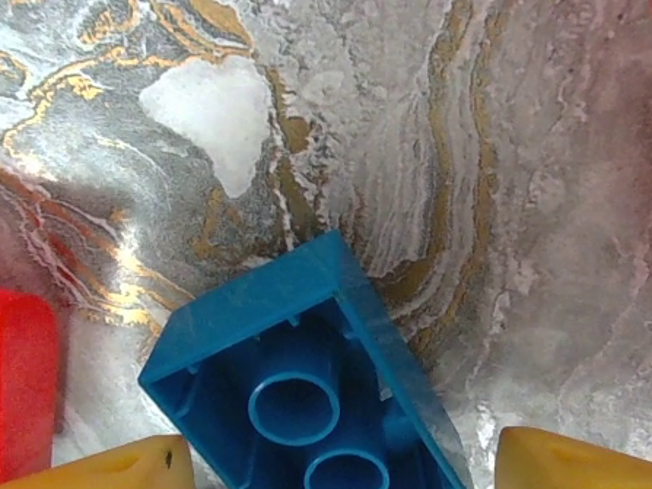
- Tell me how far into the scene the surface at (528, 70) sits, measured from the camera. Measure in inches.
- 3.3 inches
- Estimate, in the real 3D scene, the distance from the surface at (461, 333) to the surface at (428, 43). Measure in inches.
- 2.0 inches
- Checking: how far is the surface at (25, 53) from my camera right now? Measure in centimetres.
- 8.5 centimetres
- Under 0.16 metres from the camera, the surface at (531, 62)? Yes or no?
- Yes
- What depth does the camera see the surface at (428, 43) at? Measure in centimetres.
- 8.3 centimetres
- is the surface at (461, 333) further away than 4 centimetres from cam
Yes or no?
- Yes
